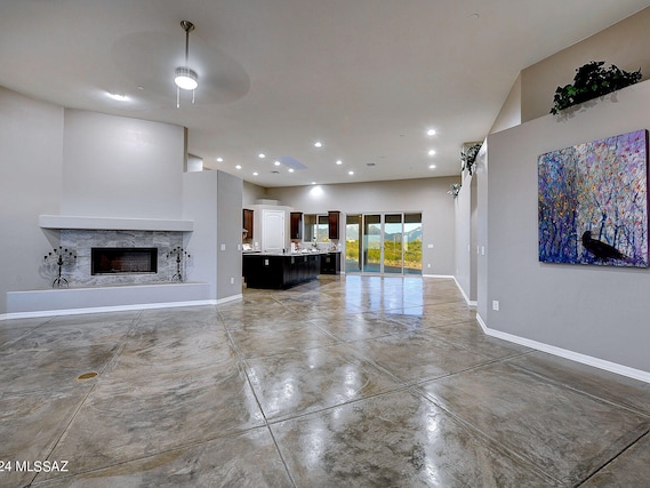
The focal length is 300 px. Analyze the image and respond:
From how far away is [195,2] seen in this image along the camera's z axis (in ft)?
9.86

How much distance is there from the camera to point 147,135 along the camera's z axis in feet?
20.1

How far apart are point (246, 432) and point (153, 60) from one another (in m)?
4.54

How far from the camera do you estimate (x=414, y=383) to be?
8.84 ft

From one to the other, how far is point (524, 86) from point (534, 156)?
1.20 m

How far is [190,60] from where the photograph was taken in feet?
13.1

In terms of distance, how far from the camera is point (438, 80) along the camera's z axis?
4.31 metres

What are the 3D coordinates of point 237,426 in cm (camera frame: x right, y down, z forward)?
(-61, 127, 209)

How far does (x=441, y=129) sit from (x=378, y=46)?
3.23 metres

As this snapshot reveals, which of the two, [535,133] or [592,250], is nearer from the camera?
[592,250]

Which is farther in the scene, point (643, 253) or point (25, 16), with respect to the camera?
point (25, 16)

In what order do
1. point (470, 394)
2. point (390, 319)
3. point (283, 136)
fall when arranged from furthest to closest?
point (283, 136) > point (390, 319) > point (470, 394)

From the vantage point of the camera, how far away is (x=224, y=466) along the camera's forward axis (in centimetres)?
172

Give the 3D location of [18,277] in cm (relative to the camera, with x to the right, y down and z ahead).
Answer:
(-499, 54, 507)

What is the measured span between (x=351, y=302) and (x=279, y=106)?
4.10 meters

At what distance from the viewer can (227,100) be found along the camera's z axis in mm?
5103

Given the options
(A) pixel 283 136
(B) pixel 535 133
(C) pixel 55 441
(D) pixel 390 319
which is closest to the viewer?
(C) pixel 55 441

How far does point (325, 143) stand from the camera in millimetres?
7250

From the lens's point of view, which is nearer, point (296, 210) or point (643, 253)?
point (643, 253)

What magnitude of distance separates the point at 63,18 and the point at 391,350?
204 inches

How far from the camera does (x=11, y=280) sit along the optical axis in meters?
4.99

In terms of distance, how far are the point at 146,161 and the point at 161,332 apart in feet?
11.9

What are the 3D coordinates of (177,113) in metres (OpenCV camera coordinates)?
(-2.77, -2.47, 5.74)
